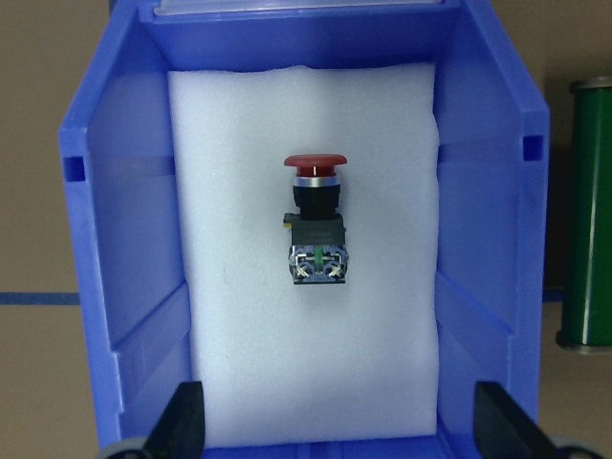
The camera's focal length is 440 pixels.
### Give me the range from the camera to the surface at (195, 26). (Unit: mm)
approximately 246 mm

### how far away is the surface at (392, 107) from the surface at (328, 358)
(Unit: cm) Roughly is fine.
approximately 17 cm

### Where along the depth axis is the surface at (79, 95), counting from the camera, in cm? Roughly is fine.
approximately 20 cm

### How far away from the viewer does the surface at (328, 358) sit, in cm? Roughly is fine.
approximately 31 cm

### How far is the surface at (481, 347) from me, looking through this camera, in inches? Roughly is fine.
approximately 9 in

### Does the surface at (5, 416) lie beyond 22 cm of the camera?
yes

